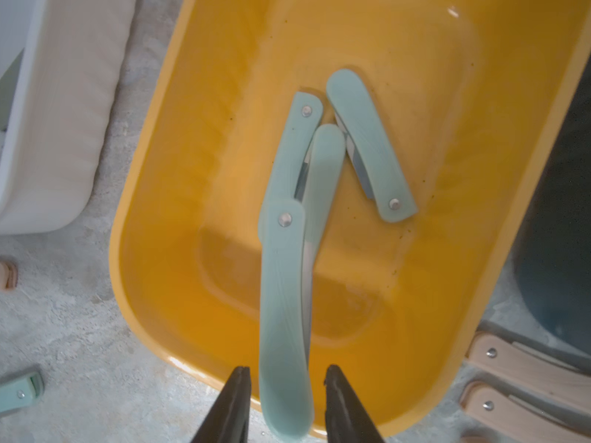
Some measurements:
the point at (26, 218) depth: 6 inches
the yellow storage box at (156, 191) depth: 5 inches
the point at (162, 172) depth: 5 inches
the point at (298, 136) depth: 6 inches
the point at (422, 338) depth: 5 inches
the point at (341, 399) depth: 3 inches
